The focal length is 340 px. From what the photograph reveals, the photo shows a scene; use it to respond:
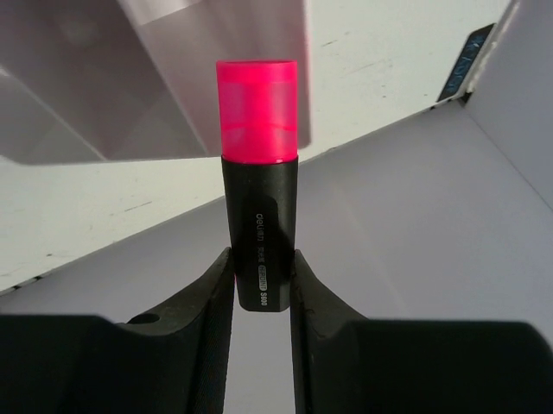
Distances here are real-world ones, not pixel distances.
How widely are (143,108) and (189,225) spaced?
31.2 cm

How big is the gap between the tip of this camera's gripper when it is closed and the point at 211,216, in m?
0.348

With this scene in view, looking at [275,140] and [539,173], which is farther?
[539,173]

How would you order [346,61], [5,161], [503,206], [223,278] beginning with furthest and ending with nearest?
[503,206]
[346,61]
[5,161]
[223,278]

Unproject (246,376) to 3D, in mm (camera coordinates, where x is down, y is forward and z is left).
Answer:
(198, 404, 36)

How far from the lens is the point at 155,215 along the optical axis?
0.409m

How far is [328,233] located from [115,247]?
295 millimetres

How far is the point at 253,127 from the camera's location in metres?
0.103

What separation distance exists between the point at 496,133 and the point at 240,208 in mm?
504

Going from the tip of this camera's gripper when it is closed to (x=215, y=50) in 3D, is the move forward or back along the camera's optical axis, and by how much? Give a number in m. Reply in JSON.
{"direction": "forward", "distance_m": 0.047}

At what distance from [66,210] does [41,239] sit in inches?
2.18

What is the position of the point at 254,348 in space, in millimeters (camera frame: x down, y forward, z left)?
(166, 411, 27)

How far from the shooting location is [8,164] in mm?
259

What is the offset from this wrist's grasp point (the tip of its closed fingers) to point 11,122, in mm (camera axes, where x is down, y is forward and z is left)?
(-67, 36, 140)

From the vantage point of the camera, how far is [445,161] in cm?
49.3

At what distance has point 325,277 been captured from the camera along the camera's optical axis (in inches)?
17.58

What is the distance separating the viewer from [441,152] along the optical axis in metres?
0.499

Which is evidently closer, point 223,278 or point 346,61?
point 223,278

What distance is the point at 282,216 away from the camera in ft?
0.396

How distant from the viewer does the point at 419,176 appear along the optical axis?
1.601 feet

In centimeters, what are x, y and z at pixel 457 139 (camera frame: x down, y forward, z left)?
(-11.0, 50.5, -27.2)

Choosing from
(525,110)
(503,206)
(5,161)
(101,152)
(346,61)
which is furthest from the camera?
(503,206)

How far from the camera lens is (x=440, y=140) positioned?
19.94 inches

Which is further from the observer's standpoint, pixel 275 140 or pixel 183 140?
pixel 183 140

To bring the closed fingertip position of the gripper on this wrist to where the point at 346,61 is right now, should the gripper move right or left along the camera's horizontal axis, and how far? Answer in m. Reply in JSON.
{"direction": "right", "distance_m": 0.072}

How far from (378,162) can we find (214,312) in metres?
0.467

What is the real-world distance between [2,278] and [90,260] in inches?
3.87
